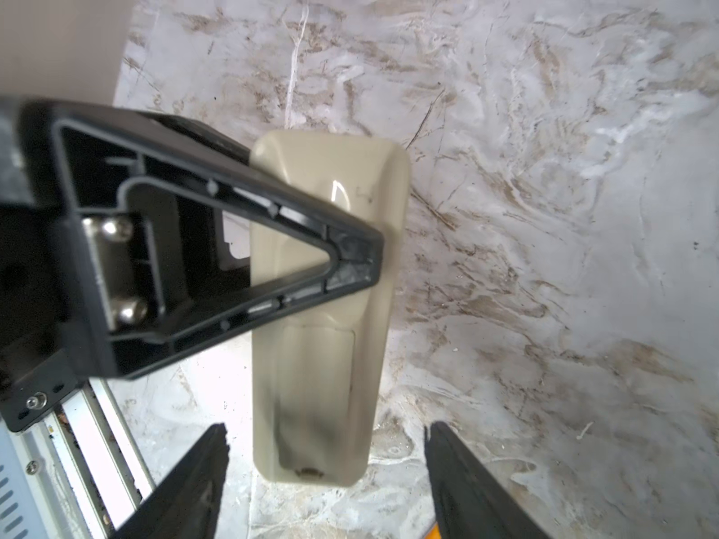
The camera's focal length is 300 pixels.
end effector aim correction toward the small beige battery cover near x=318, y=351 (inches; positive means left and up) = 0.1, 0.7
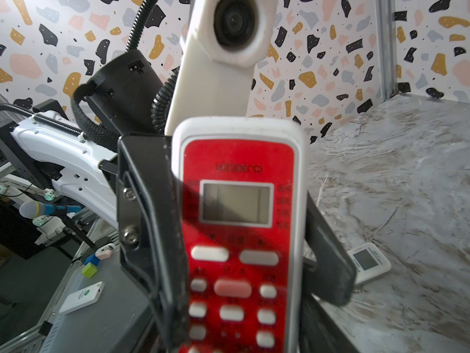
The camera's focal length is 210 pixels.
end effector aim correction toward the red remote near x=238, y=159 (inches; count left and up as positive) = -0.1, 2.3
